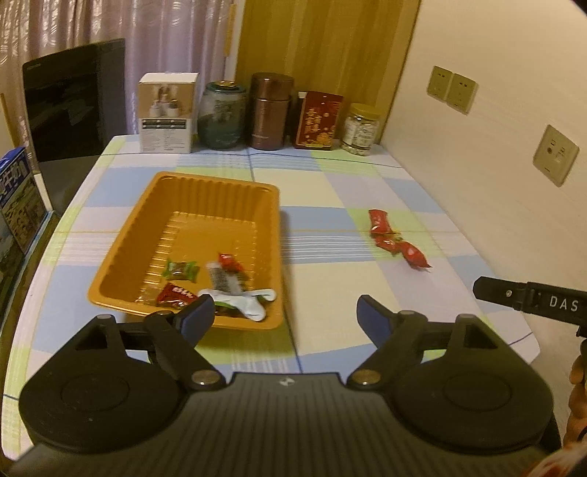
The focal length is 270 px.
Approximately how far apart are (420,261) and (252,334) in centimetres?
30.4

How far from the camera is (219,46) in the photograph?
3.881 feet

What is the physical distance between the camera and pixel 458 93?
516 mm

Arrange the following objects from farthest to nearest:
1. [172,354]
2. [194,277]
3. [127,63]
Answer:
[127,63], [194,277], [172,354]

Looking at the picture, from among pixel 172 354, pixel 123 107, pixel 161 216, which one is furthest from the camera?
pixel 123 107

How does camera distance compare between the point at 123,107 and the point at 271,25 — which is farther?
the point at 123,107

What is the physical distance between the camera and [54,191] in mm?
749

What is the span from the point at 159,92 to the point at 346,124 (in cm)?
51.4

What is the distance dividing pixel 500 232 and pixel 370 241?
307 mm

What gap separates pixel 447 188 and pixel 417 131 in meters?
0.20

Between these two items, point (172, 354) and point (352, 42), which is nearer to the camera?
point (172, 354)

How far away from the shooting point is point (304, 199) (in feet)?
1.79

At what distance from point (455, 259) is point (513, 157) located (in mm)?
255

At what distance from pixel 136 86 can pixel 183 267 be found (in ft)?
4.67

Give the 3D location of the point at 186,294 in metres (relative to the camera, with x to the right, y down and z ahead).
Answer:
(-0.122, 0.077, 0.319)

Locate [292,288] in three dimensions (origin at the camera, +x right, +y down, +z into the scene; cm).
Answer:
(1.0, 7.8, 37.8)

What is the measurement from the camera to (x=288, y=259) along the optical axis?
1.372ft

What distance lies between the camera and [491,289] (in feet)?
0.54

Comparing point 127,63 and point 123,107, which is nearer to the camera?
point 123,107

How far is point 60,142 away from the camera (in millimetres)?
648

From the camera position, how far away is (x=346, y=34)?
60.4 centimetres

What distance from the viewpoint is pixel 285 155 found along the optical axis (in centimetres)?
68.8

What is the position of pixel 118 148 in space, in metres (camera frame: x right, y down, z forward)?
(-0.435, -0.219, 0.595)
